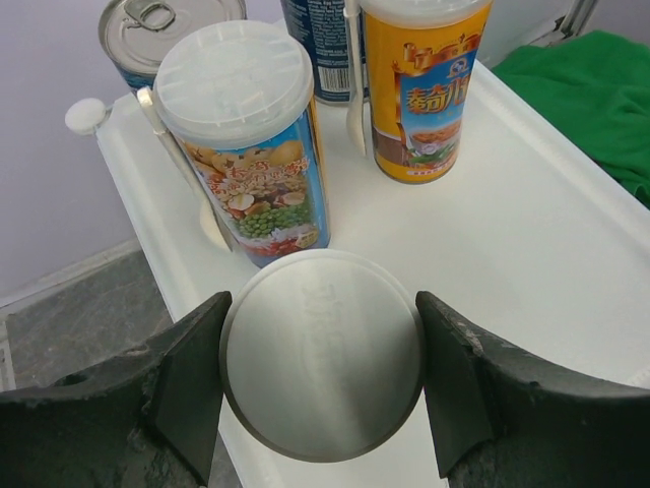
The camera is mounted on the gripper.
nearer the camera? the colourful can seen at (249, 132) or point (109, 79)
colourful can seen at (249, 132)

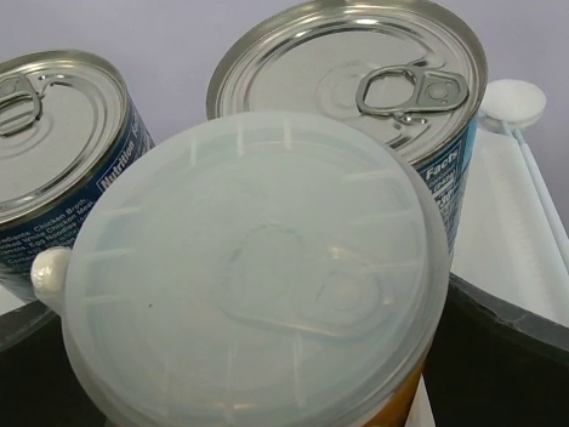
nearer the camera? point (517, 263) or the white-lidded orange can seen at (256, 283)
white-lidded orange can seen at (256, 283)

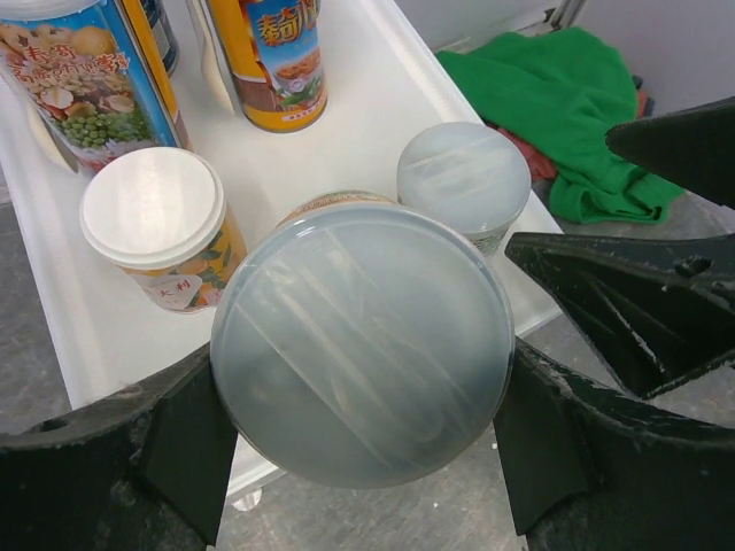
nearer the camera? point (294, 357) or the white table seen at (356, 126)
point (294, 357)

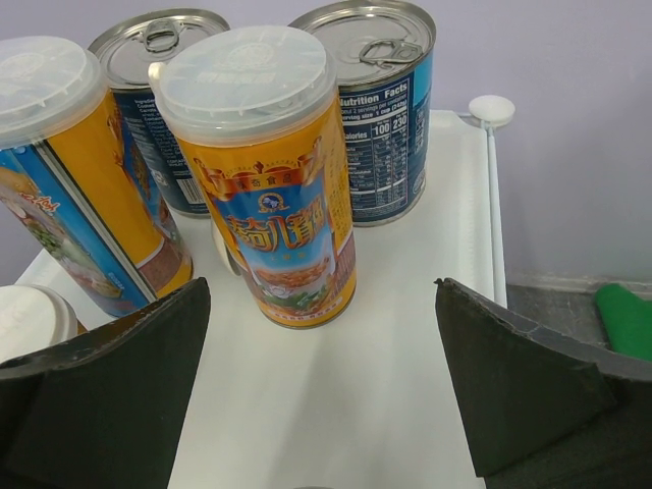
nearer the camera? the yellow can seen at (260, 172) or the round knob seen at (492, 109)
yellow can

